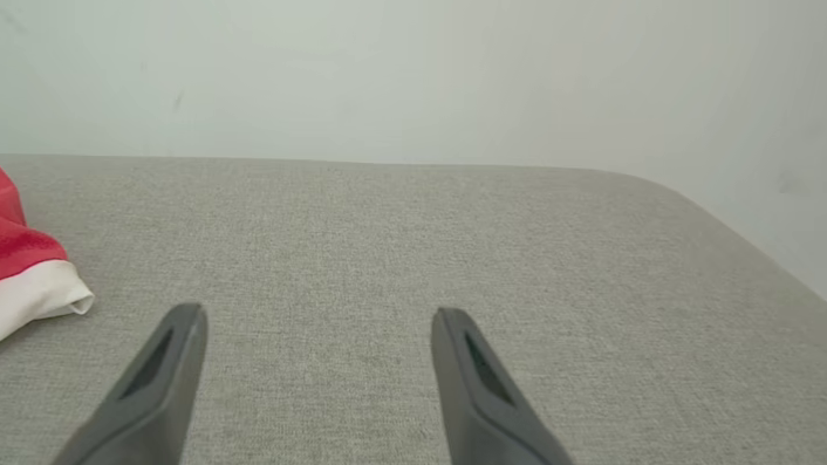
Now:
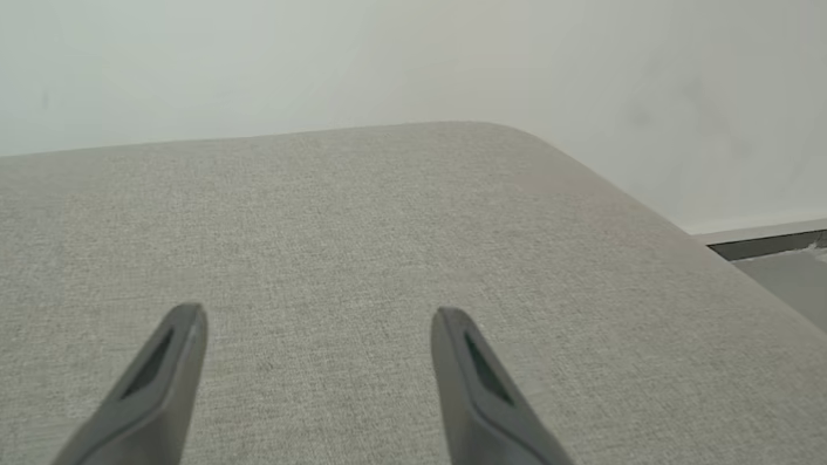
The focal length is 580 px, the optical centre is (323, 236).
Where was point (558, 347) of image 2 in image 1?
[749, 460]
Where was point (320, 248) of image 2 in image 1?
[469, 303]
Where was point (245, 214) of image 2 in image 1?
[386, 253]
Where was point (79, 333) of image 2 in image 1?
[222, 364]
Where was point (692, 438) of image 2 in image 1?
out of view
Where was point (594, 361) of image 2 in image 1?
out of view
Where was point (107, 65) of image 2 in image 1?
[239, 75]
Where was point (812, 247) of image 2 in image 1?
out of view
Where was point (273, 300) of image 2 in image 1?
[423, 356]
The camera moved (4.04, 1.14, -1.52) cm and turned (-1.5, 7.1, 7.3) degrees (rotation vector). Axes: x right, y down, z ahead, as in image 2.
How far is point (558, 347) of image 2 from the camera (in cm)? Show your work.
Same point in image 1: (749, 460)
Lens distortion: too large to triangulate
Depth: about 24.7 cm
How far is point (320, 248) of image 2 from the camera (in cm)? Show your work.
Same point in image 1: (469, 303)
Lens distortion: small
Corrected for the turn = (469, 303) rotated by (1.5, -7.1, -7.3) degrees = (401, 272)
Disparity in x = 401 - 320 = 81 px
Pixels from centre = 401 - 323 = 78 px
Depth = (focal length * move right - pixels from centre * move ahead) / disparity = (580 * 4.04 - 78 * (-1.52)) / 81 = (2343.2 - (-118.56)) / 81 = 2461.76 / 81 = 30.4 cm
